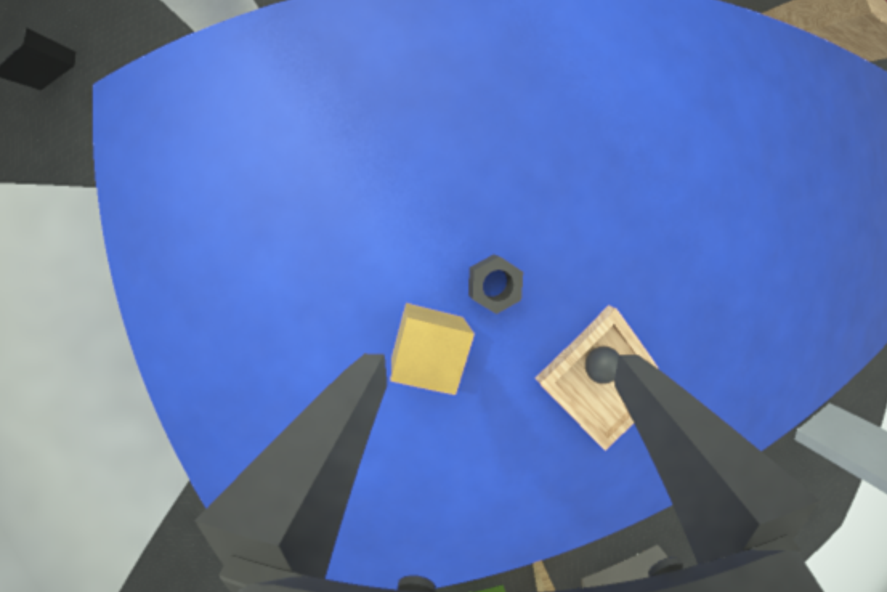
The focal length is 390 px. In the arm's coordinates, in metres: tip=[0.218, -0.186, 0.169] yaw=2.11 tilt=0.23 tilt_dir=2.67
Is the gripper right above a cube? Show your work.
Cube: pixel (430, 348)
Going straight down, the gripper lands at: (451, 296)
Gap right in the picture ≈ -0.018 m
Gap up in the picture ≈ -0.022 m
Picture right, in the arm's axes = (cos(yaw), sin(yaw)) = (cos(2.11), sin(2.11)) = (-0.513, 0.858)
Picture up, in the arm's axes = (-sin(yaw), cos(yaw)) = (-0.858, -0.513)
Move = gap right × picture right + gap up × picture up = -0.018 × (-0.513, 0.858) + (-0.022) × (-0.858, -0.513) = (0.028, -0.004) m
Goal = tip + move = (0.218, -0.186) + (0.028, -0.004) = (0.246, -0.190) m
Length of the move = √(0.028² + (-0.004)²) = 0.028 m
Lined up (within 0.02 m)? 0.028 ≥ 0.02, so no
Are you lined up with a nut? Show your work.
Nut: pixel (506, 294)
Going straight down, the gripper lands at: (451, 296)
Gap right in the picture ≈ 0.034 m
Gap up in the picture ≈ 0.003 m
Picture right, in the arm's axes = (cos(yaw), sin(yaw)) = (cos(2.11), sin(2.11)) = (-0.513, 0.858)
Picture up, in the arm's axes = (-sin(yaw), cos(yaw)) = (-0.858, -0.513)
Move = gap right × picture right + gap up × picture up = 0.034 × (-0.513, 0.858) + 0.003 × (-0.858, -0.513) = (-0.020, 0.028) m
Goal = tip + move = (0.218, -0.186) + (-0.020, 0.028) = (0.198, -0.158) m
Length of the move = √((-0.020)² + 0.028²) = 0.034 m
Lined up (within 0.02 m)? 0.034 ≥ 0.02, so no
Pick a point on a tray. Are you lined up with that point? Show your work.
Tray: pixel (587, 395)
Going straight down, the gripper lands at: (451, 296)
Gap right in the picture ≈ 0.106 m
Gap up in the picture ≈ -0.082 m
Picture right, in the arm's axes = (cos(yaw), sin(yaw)) = (cos(2.11), sin(2.11)) = (-0.513, 0.858)
Picture up, in the arm's axes = (-sin(yaw), cos(yaw)) = (-0.858, -0.513)
Move = gap right × picture right + gap up × picture up = 0.106 × (-0.513, 0.858) + (-0.082) × (-0.858, -0.513) = (0.016, 0.133) m
Goal = tip + move = (0.218, -0.186) + (0.016, 0.133) = (0.234, -0.053) m
Length of the move = √(0.016² + 0.133²) = 0.134 m
Lined up (within 0.02 m)? 0.134 ≥ 0.02, so no
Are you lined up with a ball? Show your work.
Ball: pixel (602, 364)
Going straight down, the gripper lands at: (451, 296)
Gap right in the picture ≈ 0.101 m
Gap up in the picture ≈ -0.046 m
Picture right, in the arm's axes = (cos(yaw), sin(yaw)) = (cos(2.11), sin(2.11)) = (-0.513, 0.858)
Picture up, in the arm's axes = (-sin(yaw), cos(yaw)) = (-0.858, -0.513)
Move = gap right × picture right + gap up × picture up = 0.101 × (-0.513, 0.858) + (-0.046) × (-0.858, -0.513) = (-0.012, 0.110) m
Goal = tip + move = (0.218, -0.186) + (-0.012, 0.110) = (0.206, -0.076) m
Length of the move = √((-0.012)² + 0.110²) = 0.111 m
Lined up (within 0.02 m)? 0.111 ≥ 0.02, so no
